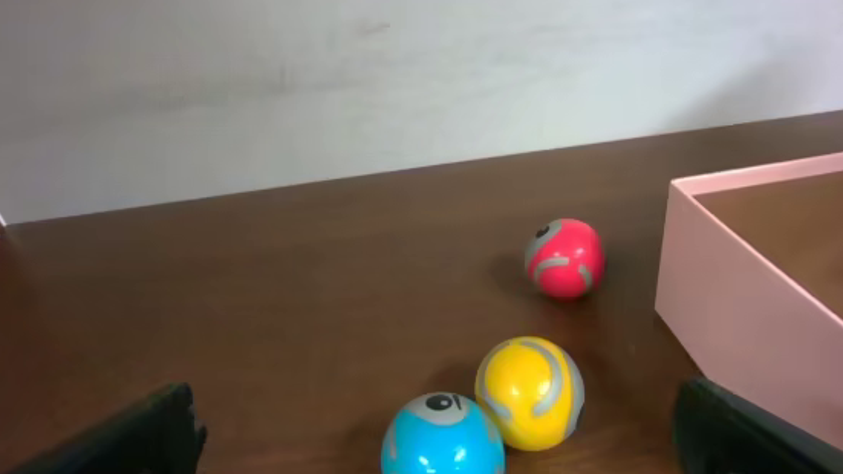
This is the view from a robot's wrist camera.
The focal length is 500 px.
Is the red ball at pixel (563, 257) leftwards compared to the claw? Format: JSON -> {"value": false}
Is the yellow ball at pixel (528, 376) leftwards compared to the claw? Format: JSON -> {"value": false}
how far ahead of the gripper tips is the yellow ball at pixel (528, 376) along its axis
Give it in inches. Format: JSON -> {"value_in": 4.8}
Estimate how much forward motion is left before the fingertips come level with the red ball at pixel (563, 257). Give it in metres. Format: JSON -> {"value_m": 0.234}
